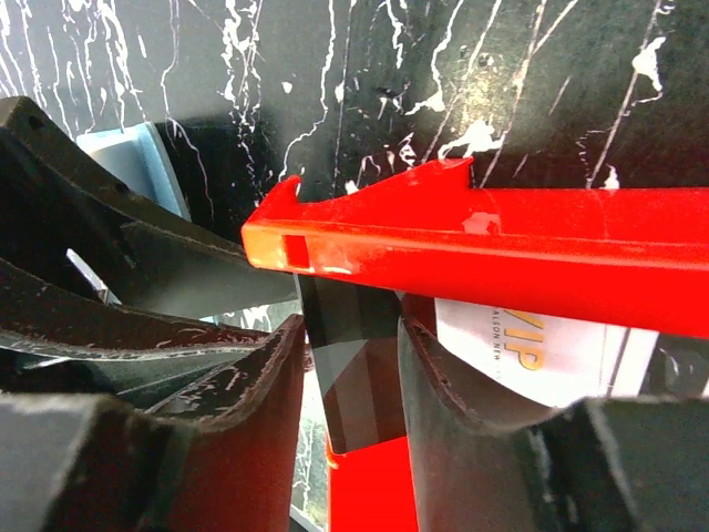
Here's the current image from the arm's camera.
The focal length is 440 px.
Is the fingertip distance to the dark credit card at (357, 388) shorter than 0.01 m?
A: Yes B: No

B

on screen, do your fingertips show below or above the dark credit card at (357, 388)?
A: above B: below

A

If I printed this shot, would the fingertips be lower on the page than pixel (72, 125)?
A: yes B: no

A

